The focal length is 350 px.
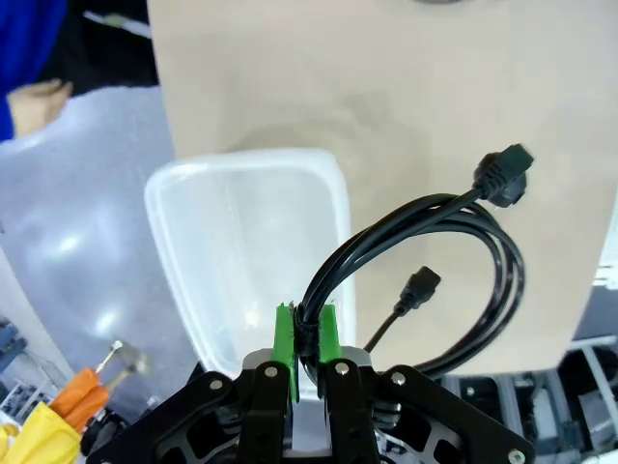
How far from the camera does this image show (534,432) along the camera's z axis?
1.499 metres

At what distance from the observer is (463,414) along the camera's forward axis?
0.081 meters

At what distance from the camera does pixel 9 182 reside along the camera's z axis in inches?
71.14

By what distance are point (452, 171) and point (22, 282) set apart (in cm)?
338.4

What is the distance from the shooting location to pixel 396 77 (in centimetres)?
34.2

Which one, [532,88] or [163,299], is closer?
[532,88]

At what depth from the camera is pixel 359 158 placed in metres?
0.395

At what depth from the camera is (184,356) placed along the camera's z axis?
217.3 centimetres

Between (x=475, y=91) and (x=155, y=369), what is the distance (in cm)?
271.4

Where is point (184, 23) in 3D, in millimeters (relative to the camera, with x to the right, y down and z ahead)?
(-148, -259, 349)

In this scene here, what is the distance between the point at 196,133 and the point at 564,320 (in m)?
0.612

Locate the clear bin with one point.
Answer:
(246, 243)

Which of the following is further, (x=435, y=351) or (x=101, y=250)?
(x=101, y=250)

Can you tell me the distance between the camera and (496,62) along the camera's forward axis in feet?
1.004

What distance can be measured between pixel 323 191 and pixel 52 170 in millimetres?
2003

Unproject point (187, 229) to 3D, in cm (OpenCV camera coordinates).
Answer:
(-14.5, -1.1, 40.6)

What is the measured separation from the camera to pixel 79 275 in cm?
204.8

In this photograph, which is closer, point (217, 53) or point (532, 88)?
point (532, 88)
